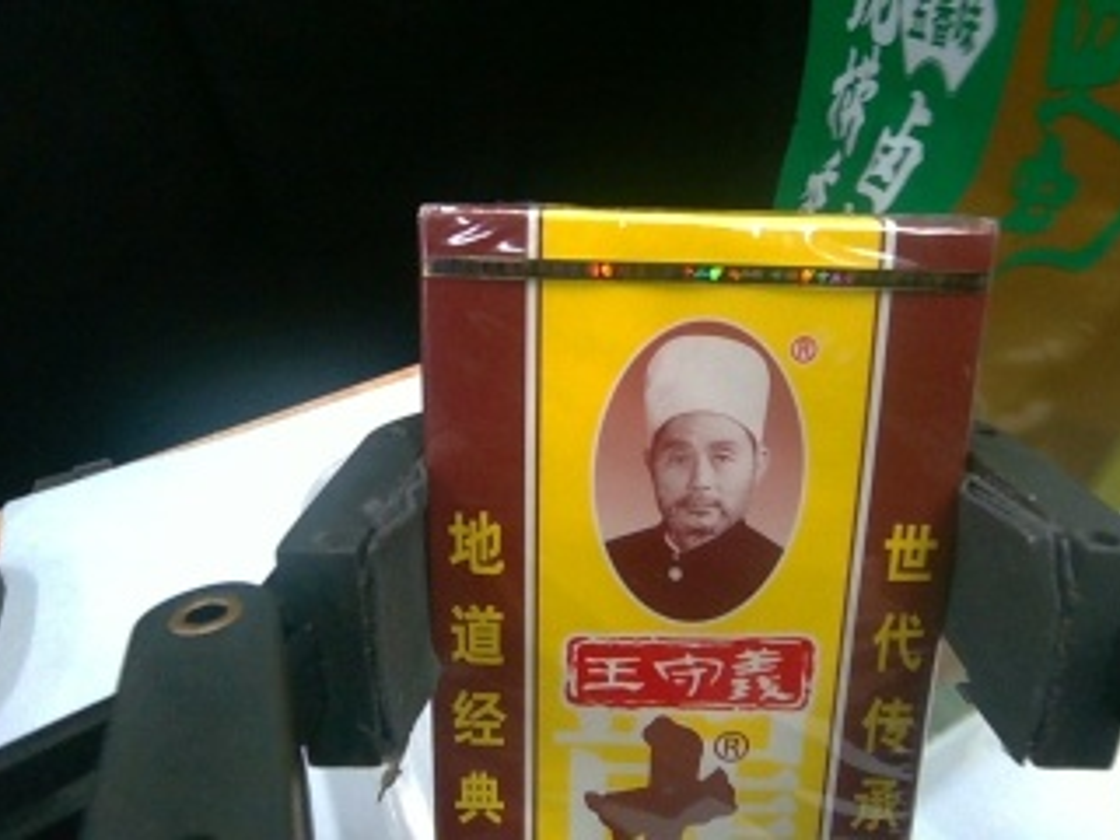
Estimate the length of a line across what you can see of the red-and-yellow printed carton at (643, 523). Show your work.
Physical size ≈ 5.8 cm
Edge pixels: (430, 520), (952, 528)
Apparent size = √((952 − 430)² + (528 − 520)²) = 522 px
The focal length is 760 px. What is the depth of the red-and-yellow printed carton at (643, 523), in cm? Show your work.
Distance from the camera = focal length × physical size ÷ apparent size = 760 × 5.8 ÷ 522 = 8.4 cm
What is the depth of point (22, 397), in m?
1.054
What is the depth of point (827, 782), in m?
0.091
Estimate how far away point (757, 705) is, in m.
0.089
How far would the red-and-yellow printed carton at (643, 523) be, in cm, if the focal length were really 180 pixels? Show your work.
Distance from the camera = focal length × physical size ÷ apparent size = 180 × 5.8 ÷ 522 = 2.0 cm
